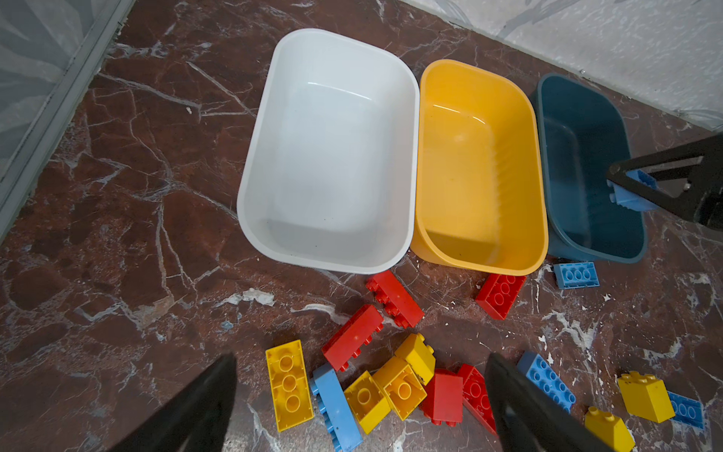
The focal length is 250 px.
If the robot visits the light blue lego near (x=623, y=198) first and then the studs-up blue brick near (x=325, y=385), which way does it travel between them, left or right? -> left
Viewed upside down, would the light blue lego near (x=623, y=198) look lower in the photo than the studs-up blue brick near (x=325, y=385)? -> yes
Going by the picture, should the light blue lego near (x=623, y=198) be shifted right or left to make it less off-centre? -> left
